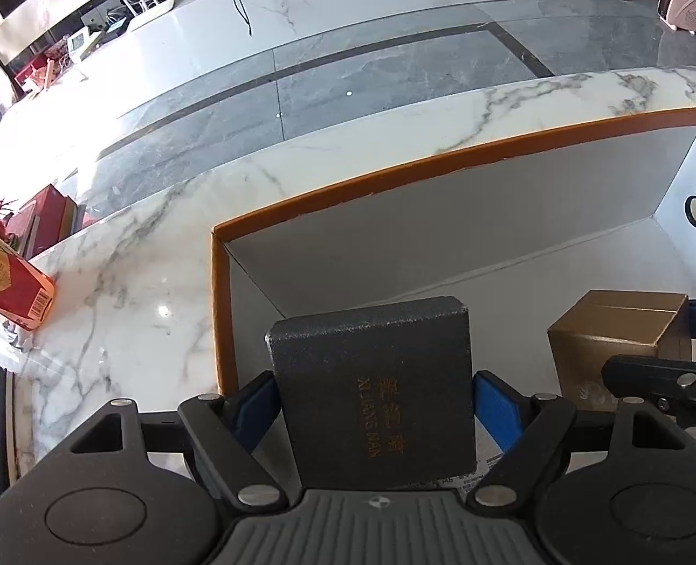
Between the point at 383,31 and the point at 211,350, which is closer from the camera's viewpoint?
the point at 211,350

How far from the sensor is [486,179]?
18.7 cm

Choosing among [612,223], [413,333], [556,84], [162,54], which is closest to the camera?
[413,333]

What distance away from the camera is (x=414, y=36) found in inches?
44.56

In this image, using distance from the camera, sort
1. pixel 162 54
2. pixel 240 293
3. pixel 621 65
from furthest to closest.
pixel 162 54 → pixel 621 65 → pixel 240 293

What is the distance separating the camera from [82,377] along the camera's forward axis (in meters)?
0.290

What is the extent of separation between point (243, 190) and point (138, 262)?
118 mm

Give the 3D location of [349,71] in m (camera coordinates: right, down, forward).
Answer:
(-0.004, -0.631, 1.091)

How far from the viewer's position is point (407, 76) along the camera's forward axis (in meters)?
1.024

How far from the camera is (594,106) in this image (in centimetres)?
31.5

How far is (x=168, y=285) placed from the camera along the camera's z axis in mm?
313

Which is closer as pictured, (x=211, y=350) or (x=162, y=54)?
(x=211, y=350)

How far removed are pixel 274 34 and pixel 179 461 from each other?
4.658 feet

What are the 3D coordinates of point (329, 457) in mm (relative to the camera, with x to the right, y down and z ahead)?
(-7, 58, 125)

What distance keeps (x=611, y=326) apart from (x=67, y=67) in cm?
176.1

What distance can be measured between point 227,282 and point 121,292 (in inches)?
8.29

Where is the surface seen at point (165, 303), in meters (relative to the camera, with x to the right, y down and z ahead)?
(-0.150, 0.017, 0.305)

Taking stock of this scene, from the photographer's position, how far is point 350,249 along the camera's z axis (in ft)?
0.700

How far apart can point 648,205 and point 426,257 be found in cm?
17.8

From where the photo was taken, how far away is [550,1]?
1161 millimetres

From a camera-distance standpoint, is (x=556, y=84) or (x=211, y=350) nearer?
(x=211, y=350)

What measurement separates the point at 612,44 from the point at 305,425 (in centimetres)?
152.0

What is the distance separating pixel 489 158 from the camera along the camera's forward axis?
0.172m
